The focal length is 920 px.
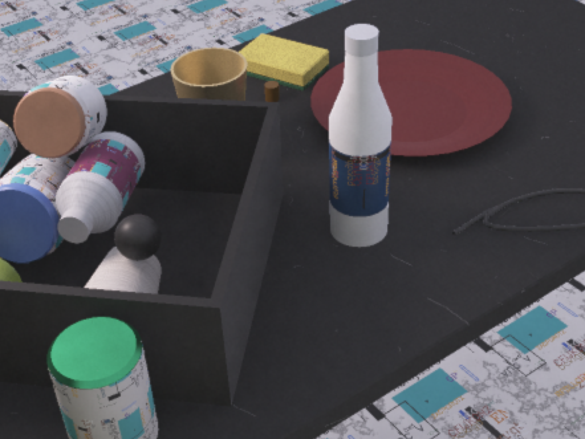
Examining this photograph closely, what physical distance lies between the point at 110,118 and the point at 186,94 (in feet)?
0.291

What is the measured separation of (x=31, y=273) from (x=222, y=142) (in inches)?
9.52

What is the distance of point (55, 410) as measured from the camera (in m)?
0.801

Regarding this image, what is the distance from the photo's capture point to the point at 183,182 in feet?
3.363

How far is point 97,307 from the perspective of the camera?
74.4 cm

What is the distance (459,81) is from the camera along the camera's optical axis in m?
1.177

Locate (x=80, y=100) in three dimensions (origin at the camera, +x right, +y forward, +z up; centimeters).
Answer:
(-20.6, 88.4, 11.6)

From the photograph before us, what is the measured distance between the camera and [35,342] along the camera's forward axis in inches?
30.90

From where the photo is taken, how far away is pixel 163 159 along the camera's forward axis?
3.309ft

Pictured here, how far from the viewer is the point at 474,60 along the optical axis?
1.235 metres

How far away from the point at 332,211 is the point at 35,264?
0.312 metres

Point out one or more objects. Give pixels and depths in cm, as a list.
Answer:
- sponge [284, 61]: 120.0 cm
- bottle [98, 186]: 85.4 cm

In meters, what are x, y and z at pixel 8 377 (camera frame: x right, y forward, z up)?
(-0.256, 0.822, -0.142)

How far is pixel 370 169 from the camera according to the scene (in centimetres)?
89.3
